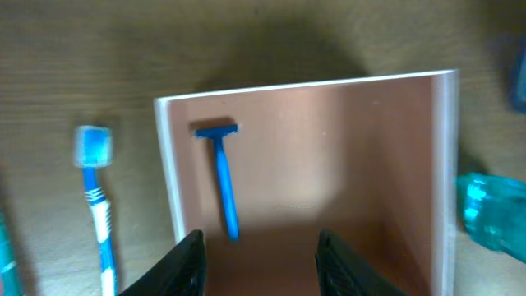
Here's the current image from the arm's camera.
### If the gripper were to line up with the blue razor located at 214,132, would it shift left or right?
left

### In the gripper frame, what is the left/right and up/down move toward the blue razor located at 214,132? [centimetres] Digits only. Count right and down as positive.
(-4.7, 2.7)

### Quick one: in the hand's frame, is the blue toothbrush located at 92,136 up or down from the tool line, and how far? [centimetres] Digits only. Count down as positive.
2.3

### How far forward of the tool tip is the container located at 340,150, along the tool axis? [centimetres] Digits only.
17.6

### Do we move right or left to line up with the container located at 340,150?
right

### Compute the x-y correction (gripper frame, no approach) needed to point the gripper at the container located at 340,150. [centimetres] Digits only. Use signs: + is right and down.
(8.0, 5.1)

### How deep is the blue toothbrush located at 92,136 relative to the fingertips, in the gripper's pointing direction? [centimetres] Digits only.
14.8

